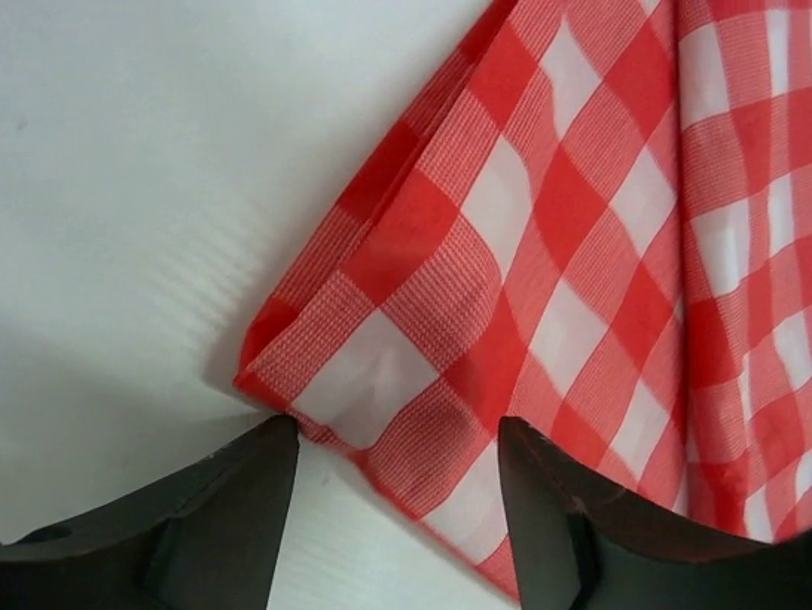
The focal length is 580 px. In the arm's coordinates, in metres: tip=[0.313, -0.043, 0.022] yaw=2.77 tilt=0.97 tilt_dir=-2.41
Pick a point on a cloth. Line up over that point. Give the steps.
Cloth: pixel (611, 238)
Going straight down, the gripper lands at: (388, 424)
Error right in the picture: about 0.096 m
Error up in the picture: about 0.058 m
Picture right, in the arm's axes = (cos(yaw), sin(yaw)) = (cos(2.77), sin(2.77)) = (-0.932, 0.363)
Picture up, in the arm's axes = (-sin(yaw), cos(yaw)) = (-0.363, -0.932)
Move = error right * picture right + error up * picture up = 0.096 * (-0.932, 0.363) + 0.058 * (-0.363, -0.932) = (-0.111, -0.019) m
Goal = tip + move = (0.313, -0.043) + (-0.111, -0.019) = (0.202, -0.062) m
Length of the move = sqrt((-0.111)^2 + (-0.019)^2) = 0.113 m
Lined up before the move (within 0.02 m)? 0.113 >= 0.02, so no
